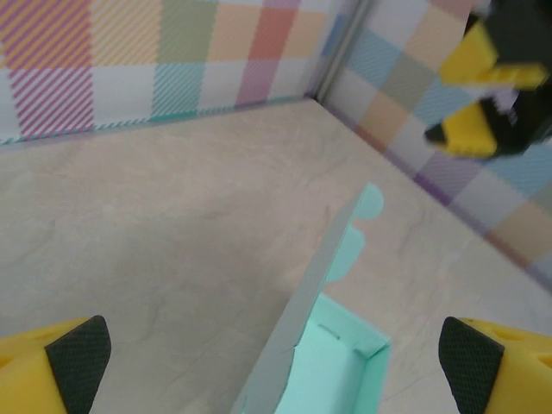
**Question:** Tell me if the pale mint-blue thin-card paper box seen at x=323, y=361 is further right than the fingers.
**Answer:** yes

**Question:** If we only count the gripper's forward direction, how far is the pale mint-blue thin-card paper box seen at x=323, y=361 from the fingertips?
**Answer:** around 0.165 metres

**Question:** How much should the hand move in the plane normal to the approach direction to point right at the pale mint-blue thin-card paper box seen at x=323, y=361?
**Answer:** right: 0.051 metres / down: 0.210 metres

